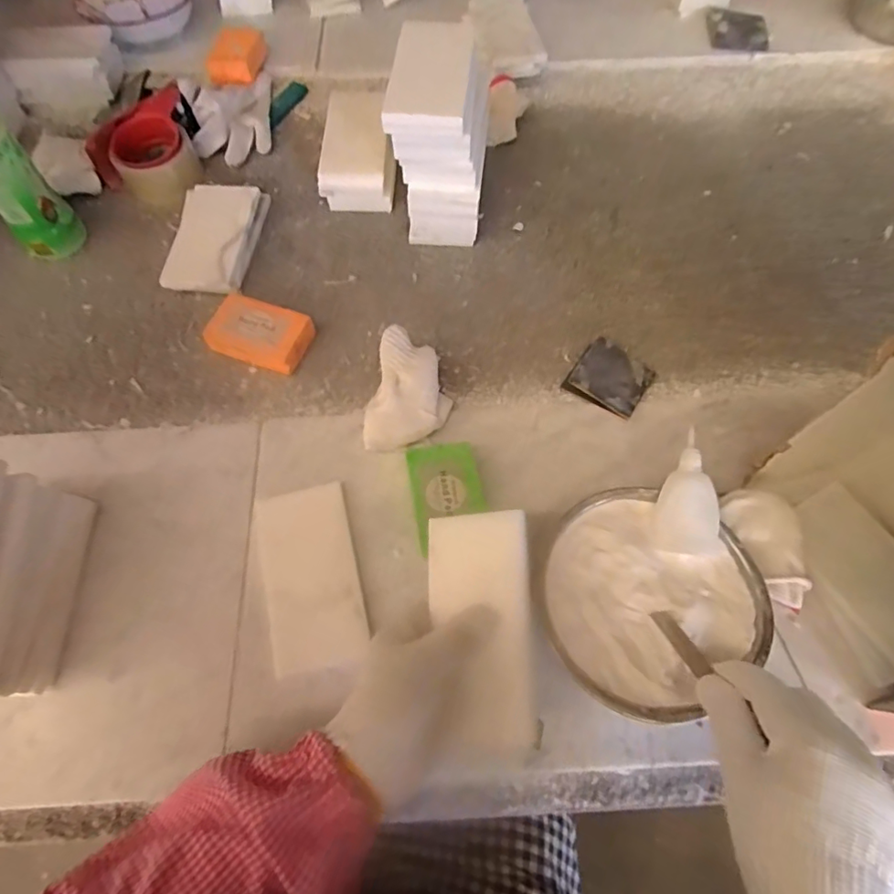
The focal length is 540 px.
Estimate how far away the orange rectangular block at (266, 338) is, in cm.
55.1
